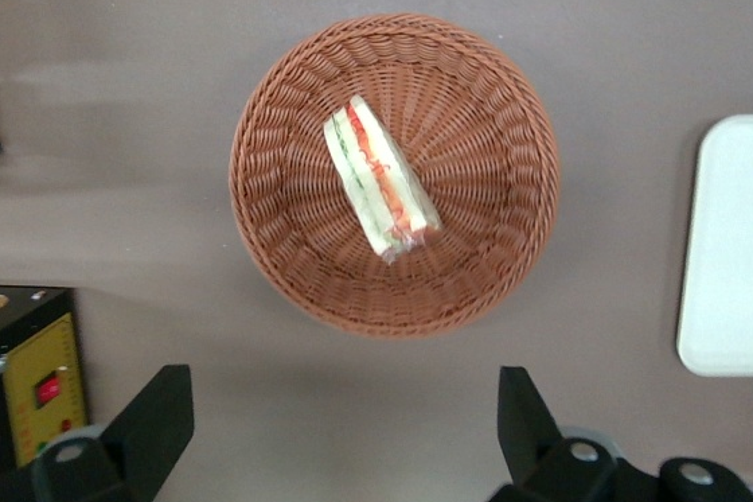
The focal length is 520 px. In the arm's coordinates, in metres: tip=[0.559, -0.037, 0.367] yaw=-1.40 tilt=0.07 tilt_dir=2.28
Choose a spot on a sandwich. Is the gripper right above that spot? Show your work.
Sandwich: at (381, 179)
Going straight down, the gripper lands at: (388, 210)
Gap right in the image ≈ -0.006 m
Gap up in the image ≈ 0.021 m
Image right, in the arm's axes = (cos(yaw), sin(yaw)) = (cos(-1.40), sin(-1.40)) = (0.170, -0.985)
Image up, in the arm's axes = (-sin(yaw), cos(yaw)) = (0.985, 0.170)
Move = gap right × image right + gap up × image up = -0.006 × (0.170, -0.985) + 0.021 × (0.985, 0.170) = (0.020, 0.009) m
New position = tip + move = (0.559, -0.037) + (0.020, 0.009) = (0.579, -0.028) m
Distance to move = √(0.020² + 0.009²) = 0.022 m
Lined up (within 0.02 m)? 0.022 ≥ 0.02, so no
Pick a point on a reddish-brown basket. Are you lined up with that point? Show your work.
Reddish-brown basket: at (277, 226)
Going straight down, the gripper lands at: (388, 210)
Gap right in the image ≈ -0.113 m
Gap up in the image ≈ -0.035 m
Image right, in the arm's axes = (cos(yaw), sin(yaw)) = (cos(-1.40), sin(-1.40)) = (0.170, -0.985)
Image up, in the arm's axes = (-sin(yaw), cos(yaw)) = (0.985, 0.170)
Move = gap right × image right + gap up × image up = -0.113 × (0.170, -0.985) + (-0.035) × (0.985, 0.170) = (-0.054, 0.105) m
New position = tip + move = (0.559, -0.037) + (-0.054, 0.105) = (0.505, 0.068) m
Distance to move = √((-0.054)² + 0.105²) = 0.118 m
Lined up (within 0.02 m)? 0.118 ≥ 0.02, so no
